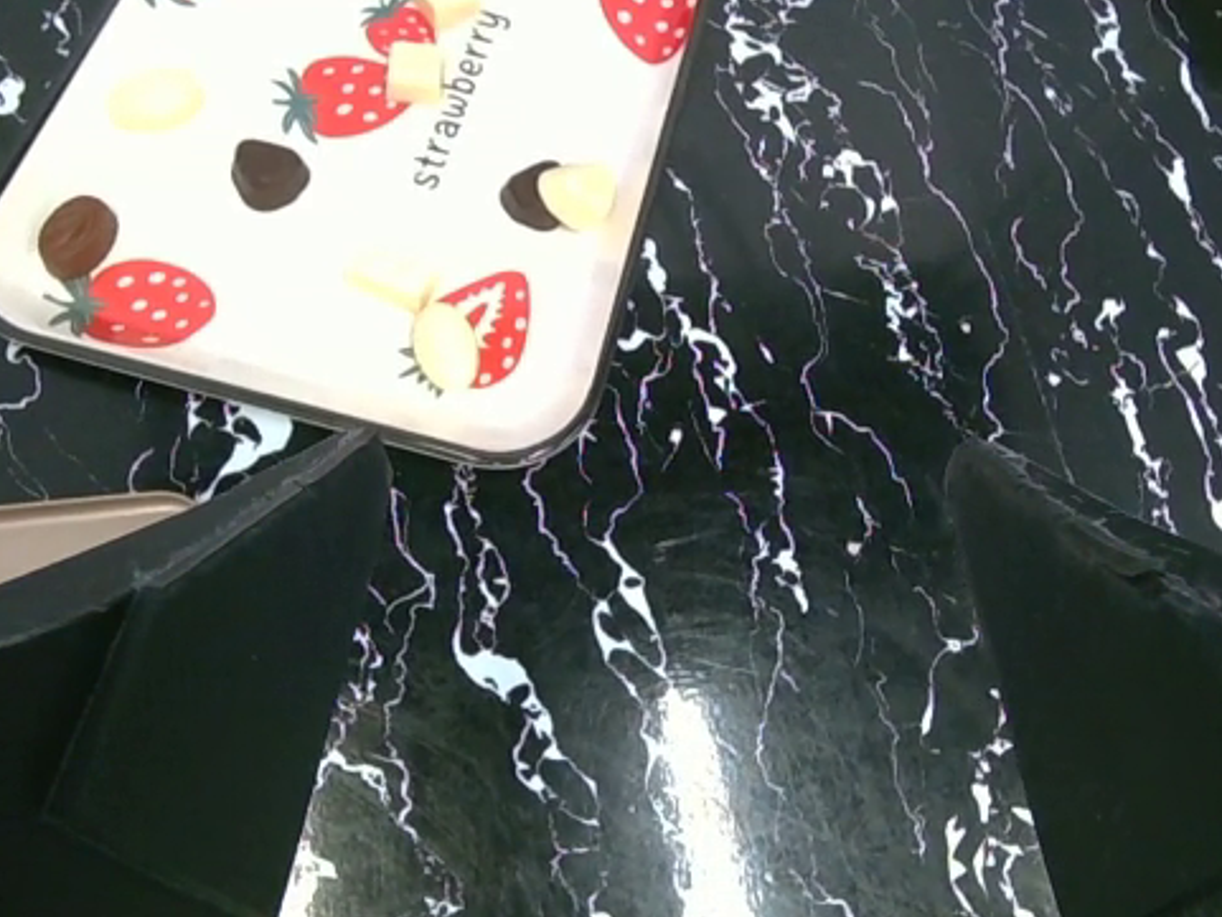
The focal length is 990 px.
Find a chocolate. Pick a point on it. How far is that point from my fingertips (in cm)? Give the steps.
Where the fingertips would meet: pixel (669, 471), depth: about 14.9 cm
Chocolate: pixel (82, 229), depth: about 40.3 cm
Ahead = object depth - fingertip depth = 40.3 - 14.9 = 25.4 cm
Right of the fingertips: about -24.4 cm
Down from the fingertips: about -6.5 cm
Total distance = sqrt(ahead^2 + right^2 + down^2) = sqrt(25.4^2 + (-24.4)^2 + (-6.5)^2) = 35.8 cm
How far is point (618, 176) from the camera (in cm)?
47.2
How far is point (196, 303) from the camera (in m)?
0.411
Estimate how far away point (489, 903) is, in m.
0.351
